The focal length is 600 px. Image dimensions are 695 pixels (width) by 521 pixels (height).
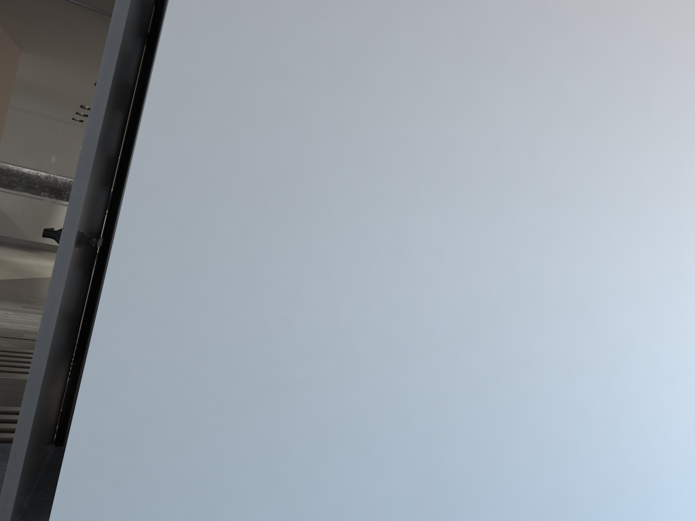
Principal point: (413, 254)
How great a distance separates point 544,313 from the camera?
1813 millimetres

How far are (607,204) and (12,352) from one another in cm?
398

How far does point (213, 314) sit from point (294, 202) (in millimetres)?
332

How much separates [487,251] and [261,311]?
656 mm

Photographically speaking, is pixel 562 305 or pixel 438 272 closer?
pixel 438 272

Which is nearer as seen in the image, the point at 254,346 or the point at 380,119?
the point at 254,346

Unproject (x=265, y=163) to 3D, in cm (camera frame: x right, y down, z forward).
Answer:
(-36, -22, 145)

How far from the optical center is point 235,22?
1401mm

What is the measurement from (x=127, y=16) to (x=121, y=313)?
1035 millimetres

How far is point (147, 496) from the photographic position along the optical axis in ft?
4.54

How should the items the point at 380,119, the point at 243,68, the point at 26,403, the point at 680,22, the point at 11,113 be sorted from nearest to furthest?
the point at 243,68, the point at 380,119, the point at 26,403, the point at 680,22, the point at 11,113

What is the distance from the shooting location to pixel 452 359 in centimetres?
169

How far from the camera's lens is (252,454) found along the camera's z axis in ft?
4.85

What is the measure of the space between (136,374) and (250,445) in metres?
0.32

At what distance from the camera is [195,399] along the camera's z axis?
1.41m

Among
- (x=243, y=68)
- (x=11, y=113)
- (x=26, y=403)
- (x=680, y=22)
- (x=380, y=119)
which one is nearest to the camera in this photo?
(x=243, y=68)

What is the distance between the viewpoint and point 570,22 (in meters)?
1.79

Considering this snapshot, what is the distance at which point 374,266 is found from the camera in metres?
1.58

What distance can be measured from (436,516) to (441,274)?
2.27 feet

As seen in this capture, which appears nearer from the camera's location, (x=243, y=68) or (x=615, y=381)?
(x=243, y=68)

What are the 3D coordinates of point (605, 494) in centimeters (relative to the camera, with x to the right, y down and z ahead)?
(63, 79, 196)

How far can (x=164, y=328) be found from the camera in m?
1.38

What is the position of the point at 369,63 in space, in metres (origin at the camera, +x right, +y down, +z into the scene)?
(-0.11, -0.49, 1.54)
